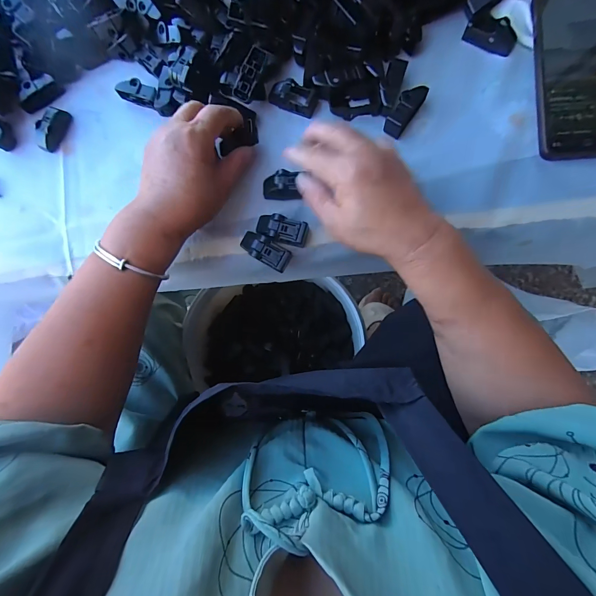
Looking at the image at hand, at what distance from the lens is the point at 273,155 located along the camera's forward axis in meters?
0.33

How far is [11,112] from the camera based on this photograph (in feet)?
1.16

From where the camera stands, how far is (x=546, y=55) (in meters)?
0.32

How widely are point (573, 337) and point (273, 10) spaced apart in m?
0.69

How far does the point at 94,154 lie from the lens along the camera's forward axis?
0.34 metres

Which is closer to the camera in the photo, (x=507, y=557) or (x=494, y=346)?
(x=507, y=557)

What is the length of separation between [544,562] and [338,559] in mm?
85

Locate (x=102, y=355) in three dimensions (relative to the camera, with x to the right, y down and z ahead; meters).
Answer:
(-0.152, 0.045, 0.253)

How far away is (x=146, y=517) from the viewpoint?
0.19m

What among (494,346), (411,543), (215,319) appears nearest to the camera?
(411,543)

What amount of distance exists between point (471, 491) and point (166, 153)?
30.2 centimetres

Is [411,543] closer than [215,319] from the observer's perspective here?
Yes

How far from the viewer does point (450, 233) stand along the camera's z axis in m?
0.25

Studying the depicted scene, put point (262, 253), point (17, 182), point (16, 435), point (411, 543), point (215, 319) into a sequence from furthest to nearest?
point (215, 319) → point (17, 182) → point (262, 253) → point (16, 435) → point (411, 543)

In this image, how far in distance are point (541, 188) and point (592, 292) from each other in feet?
2.18

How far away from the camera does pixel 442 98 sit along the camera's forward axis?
1.076ft

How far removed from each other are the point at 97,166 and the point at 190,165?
15.0 cm

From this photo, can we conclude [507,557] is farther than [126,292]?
No

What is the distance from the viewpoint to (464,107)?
325 millimetres

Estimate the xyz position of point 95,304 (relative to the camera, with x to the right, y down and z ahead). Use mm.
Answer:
(-151, 5, 243)

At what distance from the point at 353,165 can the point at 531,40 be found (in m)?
0.26

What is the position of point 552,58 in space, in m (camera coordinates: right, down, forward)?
(0.246, -0.231, 0.314)

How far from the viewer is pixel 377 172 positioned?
0.787 ft
